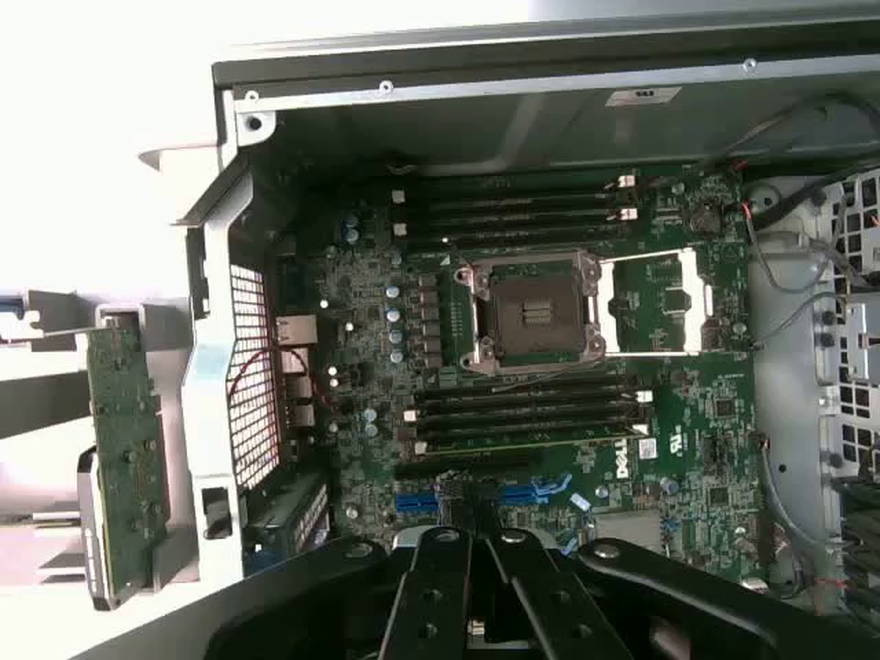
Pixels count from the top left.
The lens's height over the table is 36.8 centimeters.
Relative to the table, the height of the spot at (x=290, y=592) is 28.3 centimeters.
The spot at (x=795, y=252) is 0.0 centimeters above the table.
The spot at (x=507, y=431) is 1.8 centimeters above the table.
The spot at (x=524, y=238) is 1.6 centimeters above the table.
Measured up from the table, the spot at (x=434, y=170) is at 2.2 centimeters.
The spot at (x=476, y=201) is 1.7 centimeters above the table.
